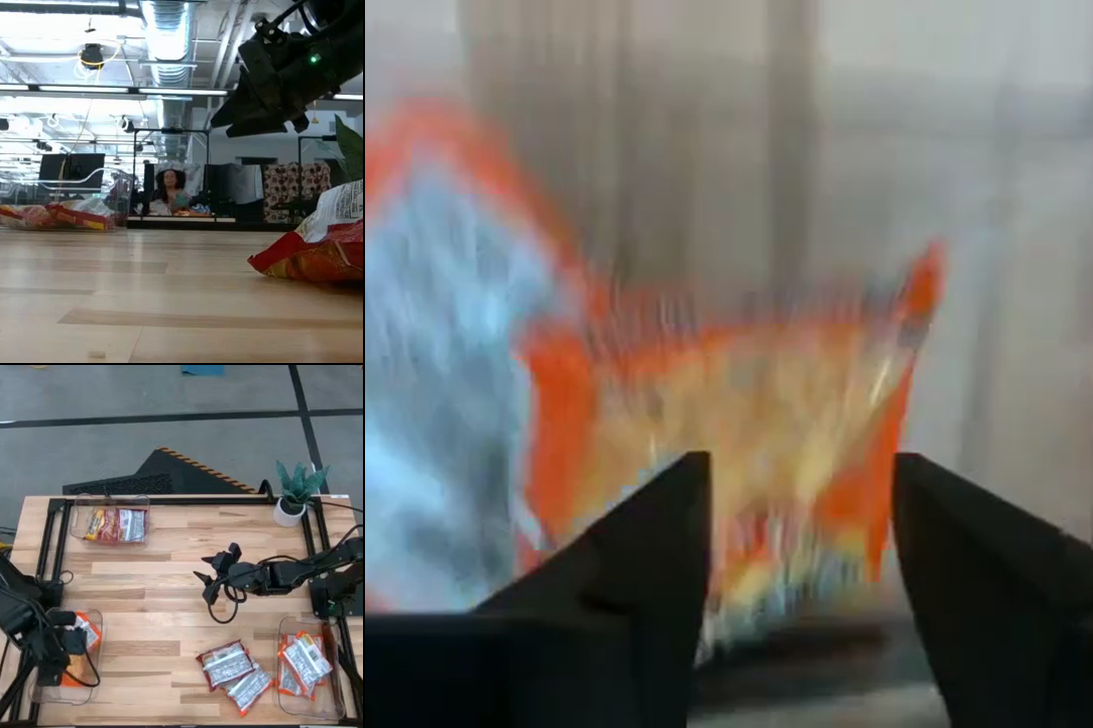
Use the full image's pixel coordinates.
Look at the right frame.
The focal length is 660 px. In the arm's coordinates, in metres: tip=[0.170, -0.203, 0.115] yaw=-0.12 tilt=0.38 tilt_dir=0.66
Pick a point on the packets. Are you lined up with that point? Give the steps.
Packets: pixel (493, 405)
Where the gripper would land: (655, 385)
Offset right in the image ~ -0.058 m
Offset up in the image ~ 0.002 m
Image right, in the arm's axes = (cos(yaw), sin(yaw)) = (cos(-0.12), sin(-0.12)) = (0.993, -0.120)
Image up, in the arm's axes = (-sin(yaw), cos(yaw)) = (0.120, 0.993)
Move = offset right * image right + offset up * image up = -0.058 * (0.993, -0.120) + 0.002 * (0.120, 0.993) = (-0.057, 0.009) m
Target = tip + move = (0.170, -0.203) + (-0.057, 0.009) = (0.113, -0.194) m
Distance to move = sqrt((-0.057)**2 + 0.009**2) = 0.058 m
Lined up (within 0.02 m)? 0.058 >= 0.02, so no
